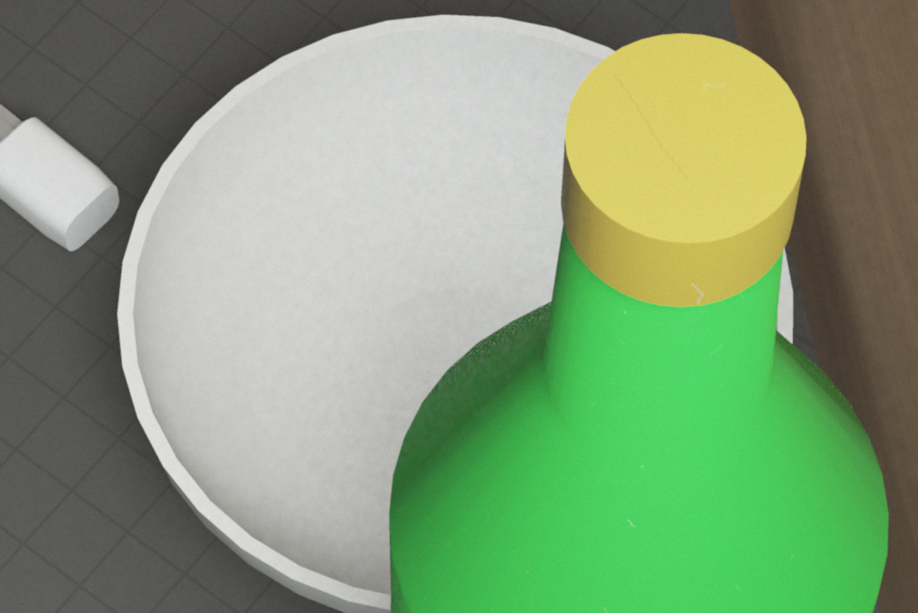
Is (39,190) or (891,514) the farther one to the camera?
(39,190)

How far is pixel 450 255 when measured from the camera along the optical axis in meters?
0.785

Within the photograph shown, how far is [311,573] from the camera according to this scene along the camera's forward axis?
0.704m

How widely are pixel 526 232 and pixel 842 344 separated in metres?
0.076

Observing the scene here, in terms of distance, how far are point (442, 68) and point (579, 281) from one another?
29.8 cm

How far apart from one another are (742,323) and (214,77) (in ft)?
1.146

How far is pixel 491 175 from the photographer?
783 millimetres

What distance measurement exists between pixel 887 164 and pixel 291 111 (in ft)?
0.471

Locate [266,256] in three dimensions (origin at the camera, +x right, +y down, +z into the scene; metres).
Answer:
(-0.040, -0.010, 0.773)

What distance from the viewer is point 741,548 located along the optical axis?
0.521 m

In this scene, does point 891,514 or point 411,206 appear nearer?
point 891,514

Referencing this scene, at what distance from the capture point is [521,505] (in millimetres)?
523

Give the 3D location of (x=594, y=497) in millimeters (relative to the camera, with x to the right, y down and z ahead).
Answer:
(19, 27, 513)

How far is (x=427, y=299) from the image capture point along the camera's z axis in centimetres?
78.1

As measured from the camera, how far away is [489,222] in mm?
785

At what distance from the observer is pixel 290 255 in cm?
77.7

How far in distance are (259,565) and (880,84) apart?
0.497 feet

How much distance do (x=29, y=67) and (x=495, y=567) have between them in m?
0.310

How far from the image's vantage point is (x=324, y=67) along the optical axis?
761mm

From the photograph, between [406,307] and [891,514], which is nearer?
[891,514]

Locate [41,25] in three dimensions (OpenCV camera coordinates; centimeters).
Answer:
(-9.2, -6.2, 81.7)
